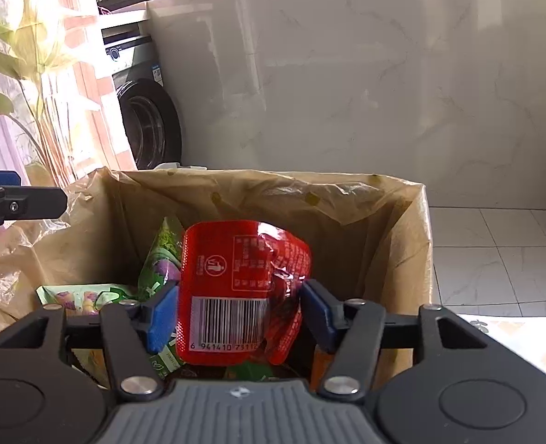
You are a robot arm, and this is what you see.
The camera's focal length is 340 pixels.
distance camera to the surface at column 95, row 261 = 300 millimeters
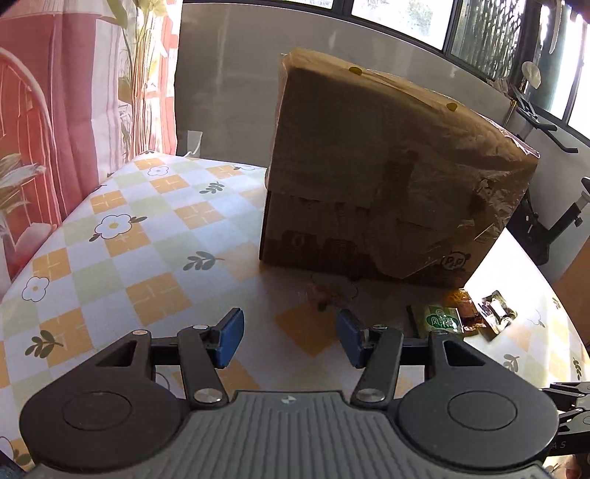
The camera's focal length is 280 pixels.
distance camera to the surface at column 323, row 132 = 213 millimeters
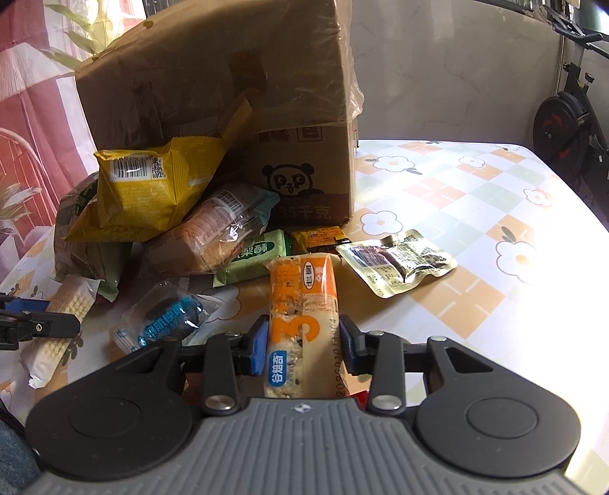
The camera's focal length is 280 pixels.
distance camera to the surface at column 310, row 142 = 215 millimeters
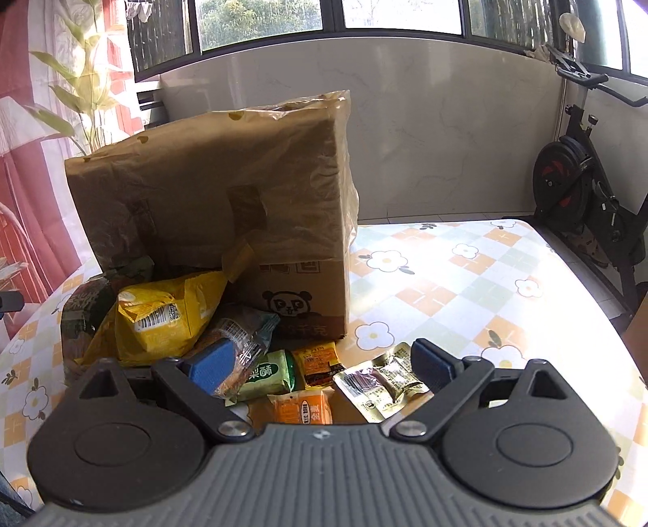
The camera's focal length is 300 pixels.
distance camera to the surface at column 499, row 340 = 265 millimeters
